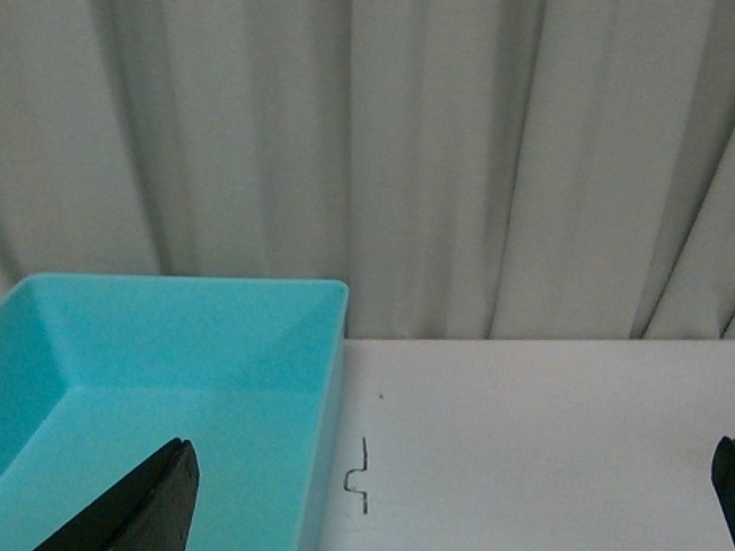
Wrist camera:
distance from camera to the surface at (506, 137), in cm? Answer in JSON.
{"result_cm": 48.6}
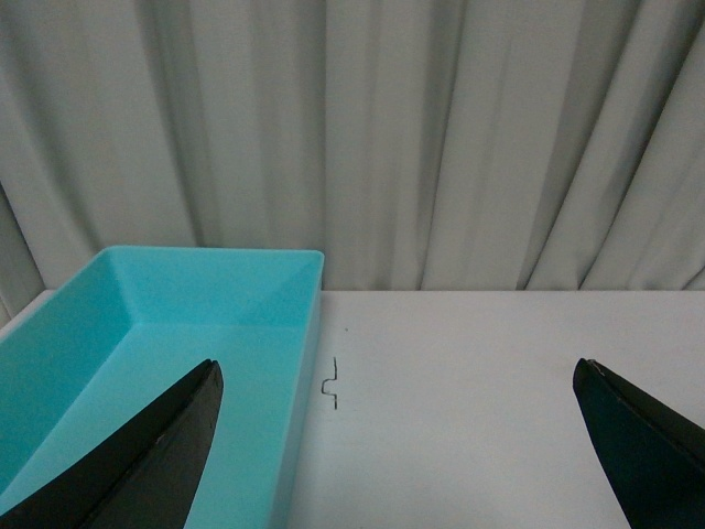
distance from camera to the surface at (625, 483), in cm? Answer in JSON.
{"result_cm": 8.5}
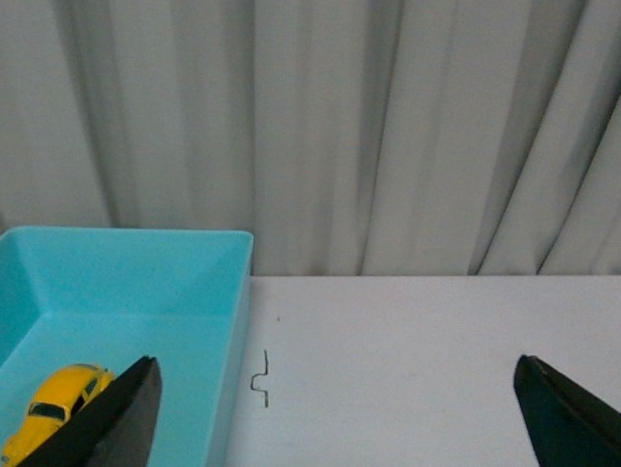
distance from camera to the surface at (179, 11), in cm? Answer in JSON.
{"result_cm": 42.7}
